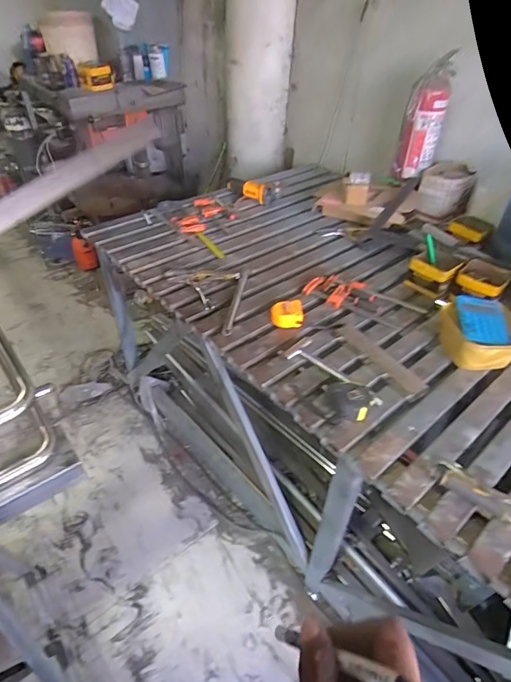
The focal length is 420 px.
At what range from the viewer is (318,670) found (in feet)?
0.879

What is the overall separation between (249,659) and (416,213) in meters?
1.570

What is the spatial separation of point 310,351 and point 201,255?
54.3cm

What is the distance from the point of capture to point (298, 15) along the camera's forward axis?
5.667 feet

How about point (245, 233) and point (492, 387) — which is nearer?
point (492, 387)

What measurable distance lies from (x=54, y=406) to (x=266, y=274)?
1.240 metres

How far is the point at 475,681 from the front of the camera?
117.9 centimetres

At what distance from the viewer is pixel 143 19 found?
7.037ft

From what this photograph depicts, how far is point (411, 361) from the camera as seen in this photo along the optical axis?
100.5cm

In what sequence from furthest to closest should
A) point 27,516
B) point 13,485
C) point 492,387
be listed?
point 27,516, point 492,387, point 13,485

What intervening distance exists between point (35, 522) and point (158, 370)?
0.804m

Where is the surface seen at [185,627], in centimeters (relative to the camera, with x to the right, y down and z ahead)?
(-21.9, 89.6, 131.3)

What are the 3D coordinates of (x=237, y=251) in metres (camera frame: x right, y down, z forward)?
(-0.058, -0.297, 1.389)

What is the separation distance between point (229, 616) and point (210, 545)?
9.17 inches

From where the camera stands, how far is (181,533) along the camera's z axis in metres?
1.546

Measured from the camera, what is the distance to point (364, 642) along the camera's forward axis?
28.0 centimetres

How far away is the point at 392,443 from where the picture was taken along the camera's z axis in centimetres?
82.1

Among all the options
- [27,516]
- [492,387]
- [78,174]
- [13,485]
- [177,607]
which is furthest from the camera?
[27,516]

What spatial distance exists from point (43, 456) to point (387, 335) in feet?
2.679

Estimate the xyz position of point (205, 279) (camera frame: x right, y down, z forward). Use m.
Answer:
(-0.146, -0.179, 1.225)

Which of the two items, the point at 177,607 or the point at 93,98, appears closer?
the point at 177,607

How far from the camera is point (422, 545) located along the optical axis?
4.313 ft

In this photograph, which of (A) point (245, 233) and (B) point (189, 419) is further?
(B) point (189, 419)
